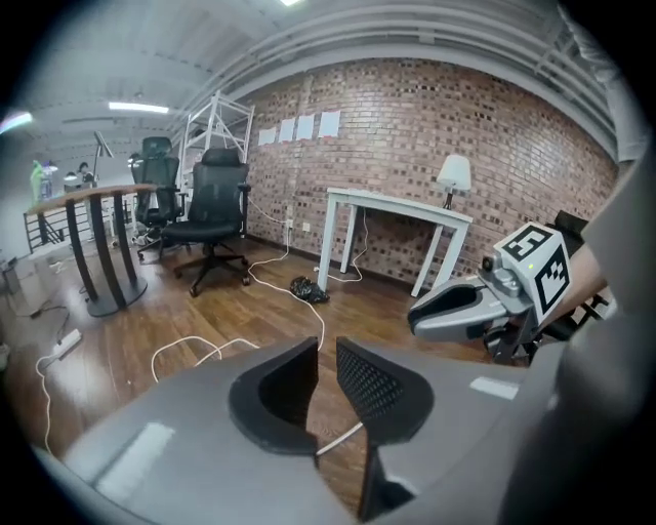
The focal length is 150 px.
distance to the surface at (336, 182) minus distance to the surface at (414, 164): 0.3 m.
distance to the surface at (342, 269) minus distance to the surface at (202, 315): 0.8 m.
farther object (the surface at (202, 194) | the surface at (317, 194)): The surface at (317, 194).
viewer distance to the surface at (391, 264): 1.4 m.
